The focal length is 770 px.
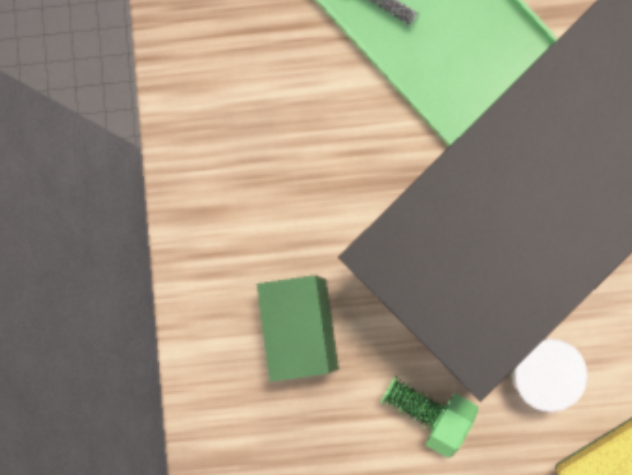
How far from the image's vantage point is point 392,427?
46.5 centimetres

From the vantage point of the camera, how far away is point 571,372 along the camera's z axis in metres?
0.418

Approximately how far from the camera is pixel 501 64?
475 millimetres

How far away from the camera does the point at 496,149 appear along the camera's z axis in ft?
1.259

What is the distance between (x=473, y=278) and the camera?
37.8cm

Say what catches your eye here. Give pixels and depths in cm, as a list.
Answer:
- block (297, 327): 44.5 cm
- box (584, 156): 37.5 cm
- bolt (436, 415): 43.7 cm
- cylinder (552, 376): 41.9 cm

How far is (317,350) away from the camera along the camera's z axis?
441 millimetres
